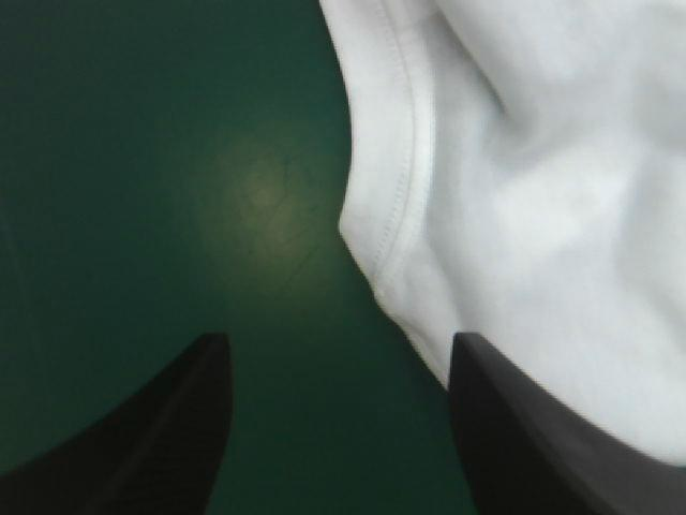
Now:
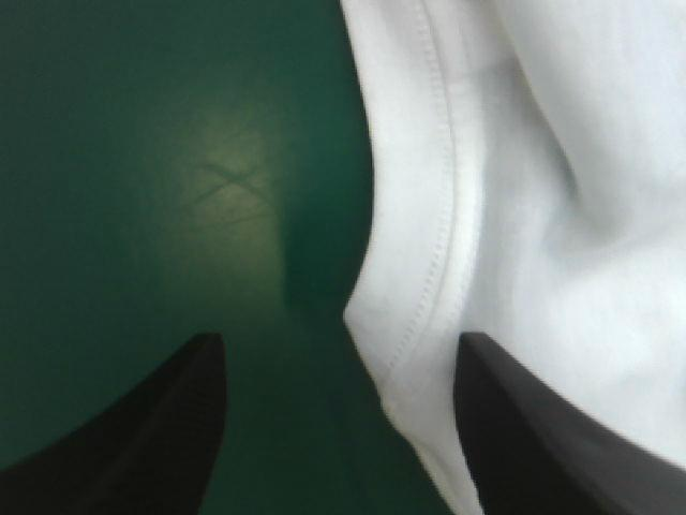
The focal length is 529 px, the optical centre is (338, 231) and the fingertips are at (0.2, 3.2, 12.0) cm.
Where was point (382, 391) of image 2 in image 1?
[372, 282]
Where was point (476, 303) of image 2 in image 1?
[435, 200]
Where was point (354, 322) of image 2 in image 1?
[346, 230]
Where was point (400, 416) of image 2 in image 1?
[387, 301]
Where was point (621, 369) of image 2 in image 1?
[557, 244]
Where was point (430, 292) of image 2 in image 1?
[400, 197]
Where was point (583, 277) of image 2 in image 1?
[520, 174]
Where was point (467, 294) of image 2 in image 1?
[429, 194]
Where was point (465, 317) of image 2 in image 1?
[428, 213]
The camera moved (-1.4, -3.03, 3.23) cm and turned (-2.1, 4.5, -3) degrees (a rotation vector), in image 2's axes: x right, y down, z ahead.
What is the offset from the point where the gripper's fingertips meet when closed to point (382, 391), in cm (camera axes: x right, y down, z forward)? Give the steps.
Same point in image 1: (372, 282)
Lens distortion: small
With the camera's turn undone = (372, 282) rotated by (2.1, -4.5, 3) degrees = (328, 263)
Parallax in y = 263 - 391 = -128 px
Pixels from centre = 263 - 231 = 32 px
Depth = (focal length · move down - pixels from centre · move ahead) / parallax = (529 · (-3.03) - 32 · 3.23) / (-128) = (-1602.87 - 103.36) / (-128) = -1706.23 / (-128) = 13.3 cm
Right of the camera = (x - centre x) · depth / focal length = (382 - 338) · 13.3 / 529 = 1.1 cm
Down from the camera = (y - centre y) · depth / focal length = (391 - 231) · 13.3 / 529 = 4.0 cm
Offset = (right, down, depth) - fingertips = (1.1, 4.0, 13.3) - (0.2, 3.2, 12.0) = (0.9, 0.8, 1.3) cm
Between the fingers? maybe
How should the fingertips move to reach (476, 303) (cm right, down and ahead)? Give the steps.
Same point in image 1: (435, 200)
Lens distortion: small
With the camera's turn undone = (435, 200) rotated by (2.1, -4.5, 3) degrees = (395, 185)
Parallax in y = 185 - 303 = -118 px
Pixels from centre = 185 - 231 = -46 px
Depth = (focal length · move down - pixels from centre · move ahead) / parallax = (529 · (-3.03) - (-46) · 3.23) / (-118) = (-1602.87 - (-148.58)) / (-118) = -1454.29 / (-118) = 12.3 cm
Right of the camera = (x - centre x) · depth / focal length = (476 - 338) · 12.3 / 529 = 3.2 cm
Down from the camera = (y - centre y) · depth / focal length = (303 - 231) · 12.3 / 529 = 1.7 cm
Offset = (right, down, depth) - fingertips = (3.2, 1.7, 12.3) - (0.2, 3.2, 12.0) = (3.0, -1.5, 0.3) cm
Between the fingers? maybe
